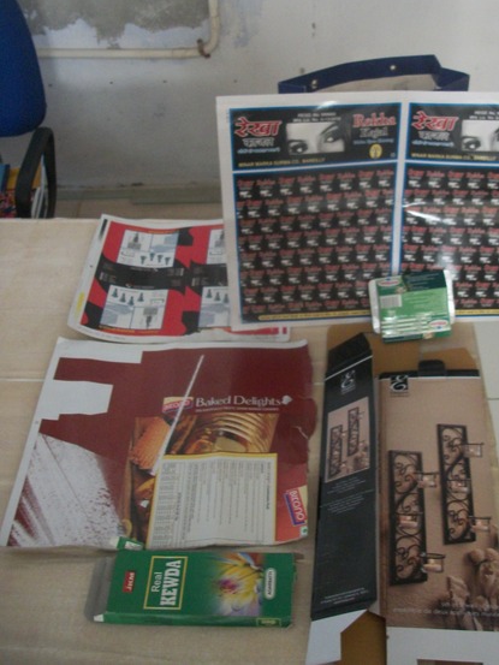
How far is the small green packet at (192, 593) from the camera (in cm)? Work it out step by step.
Opposite edges: (92, 586), (294, 589)
Actual size ≈ 23.7 cm
Size in the image = √((294 − 92)² + (589 − 586)²) = 202 px
Focal length ≈ 740 px
Distance from the camera = focal length × actual size ÷ size in the image = 740 × 23.7 ÷ 202 = 86.8 cm
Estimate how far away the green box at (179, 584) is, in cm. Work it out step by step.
Opposite edges: (90, 589), (294, 592)
Actual size ≈ 24.0 cm
Size in the image = √((294 − 90)² + (592 − 589)²) = 204 px
Distance from the camera = focal length × actual size ÷ size in the image = 740 × 24.0 ÷ 204 = 87.1 cm
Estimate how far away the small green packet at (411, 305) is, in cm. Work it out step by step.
Opposite edges: (369, 306), (454, 306)
Actual size ≈ 13.3 cm
Size in the image = 454 − 369 = 85 px
Distance from the camera = focal length × actual size ÷ size in the image = 740 × 13.3 ÷ 85 = 115.8 cm
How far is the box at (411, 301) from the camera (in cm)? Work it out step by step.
Opposite edges: (369, 304), (454, 304)
Actual size ≈ 13.3 cm
Size in the image = 454 − 369 = 85 px
Distance from the camera = focal length × actual size ÷ size in the image = 740 × 13.3 ÷ 85 = 115.8 cm
